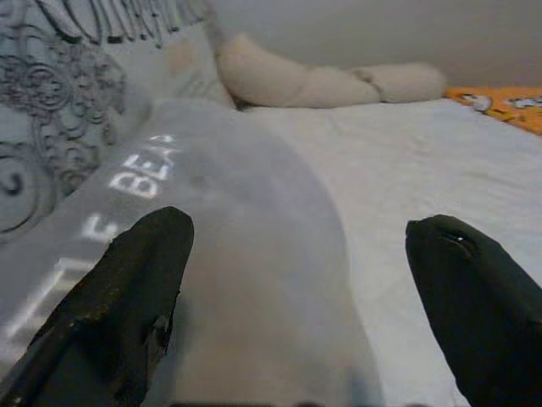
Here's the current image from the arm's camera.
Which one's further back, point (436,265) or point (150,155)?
point (150,155)
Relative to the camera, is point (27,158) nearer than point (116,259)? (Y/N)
N.
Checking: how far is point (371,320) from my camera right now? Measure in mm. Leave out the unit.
350
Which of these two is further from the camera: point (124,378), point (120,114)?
point (120,114)
